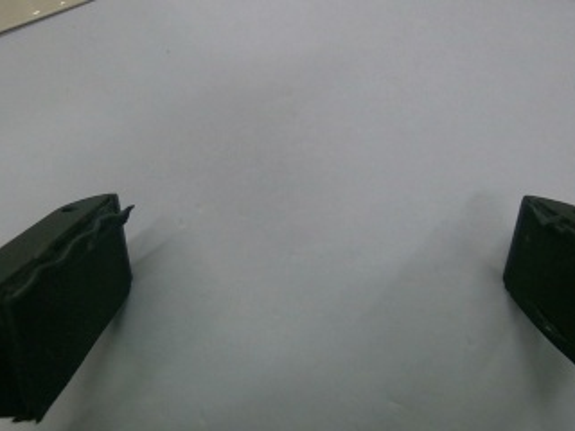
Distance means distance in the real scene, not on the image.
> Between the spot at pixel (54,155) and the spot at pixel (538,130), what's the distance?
Roughly 139 millimetres in a straight line.
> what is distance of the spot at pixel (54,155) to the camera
That's 110 millimetres.
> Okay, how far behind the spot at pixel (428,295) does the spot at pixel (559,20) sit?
by 32 millimetres
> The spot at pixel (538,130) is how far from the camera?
Looks like 113 millimetres.
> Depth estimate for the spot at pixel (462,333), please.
Roughly 91 millimetres from the viewpoint.
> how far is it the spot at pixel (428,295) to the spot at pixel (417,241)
Approximately 14 millimetres.
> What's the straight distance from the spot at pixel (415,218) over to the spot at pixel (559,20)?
90 millimetres or so.
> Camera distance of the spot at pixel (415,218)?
The camera is 103 millimetres from the spot at pixel (415,218).
